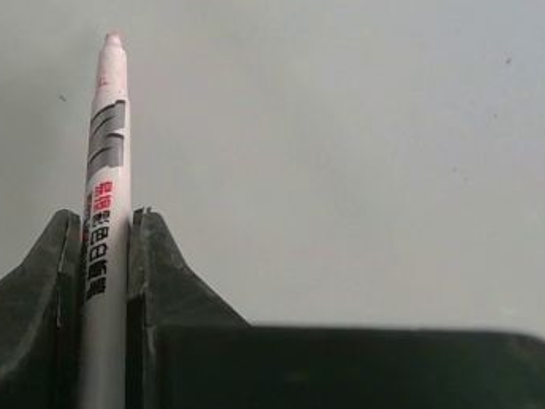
> whether point (430, 51) is farther from the viewer than the white marker @ (108, 148)
Format: JSON
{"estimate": true}
> Distance between the white marker @ (108, 148) and point (179, 108) please
In cm, please. Format: JSON
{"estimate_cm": 10.2}
> How much farther from the viewer is point (179, 108) than point (144, 275) (cm)? Format: JSON
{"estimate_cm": 13.9}
> Estimate the camera's range to point (219, 46). In cm, please. Format: JSON
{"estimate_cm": 23.0}
